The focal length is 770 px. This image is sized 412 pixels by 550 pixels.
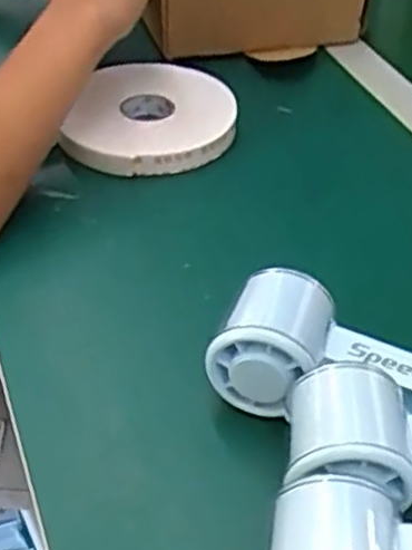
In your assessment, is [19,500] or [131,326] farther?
[19,500]

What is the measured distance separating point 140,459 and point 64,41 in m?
0.31

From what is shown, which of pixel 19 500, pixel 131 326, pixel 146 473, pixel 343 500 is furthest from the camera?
pixel 19 500

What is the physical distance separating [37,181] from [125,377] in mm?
199

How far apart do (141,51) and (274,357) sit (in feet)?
1.35

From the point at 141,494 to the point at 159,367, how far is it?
87 mm

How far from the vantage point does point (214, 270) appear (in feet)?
1.65

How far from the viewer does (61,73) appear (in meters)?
0.56

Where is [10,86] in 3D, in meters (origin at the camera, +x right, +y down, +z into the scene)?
(-0.123, -0.116, 0.512)

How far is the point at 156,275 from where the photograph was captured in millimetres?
486

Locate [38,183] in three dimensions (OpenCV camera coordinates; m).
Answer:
(-0.118, -0.063, 0.565)

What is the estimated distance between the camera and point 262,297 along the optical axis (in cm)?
39.5

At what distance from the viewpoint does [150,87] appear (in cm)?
64.3

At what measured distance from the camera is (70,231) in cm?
52.2

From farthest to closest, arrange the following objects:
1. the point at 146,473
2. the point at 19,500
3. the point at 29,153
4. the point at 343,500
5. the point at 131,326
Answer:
the point at 19,500, the point at 29,153, the point at 131,326, the point at 146,473, the point at 343,500

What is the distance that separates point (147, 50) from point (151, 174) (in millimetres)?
179

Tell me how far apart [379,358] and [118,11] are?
0.33 m

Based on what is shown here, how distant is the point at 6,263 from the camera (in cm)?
49.4

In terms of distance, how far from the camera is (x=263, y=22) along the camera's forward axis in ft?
2.33

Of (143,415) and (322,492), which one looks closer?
(322,492)

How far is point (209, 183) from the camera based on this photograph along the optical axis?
0.57 metres

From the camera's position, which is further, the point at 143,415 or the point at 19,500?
the point at 19,500

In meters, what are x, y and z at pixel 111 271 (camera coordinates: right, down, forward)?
(-0.058, -0.001, 0.483)
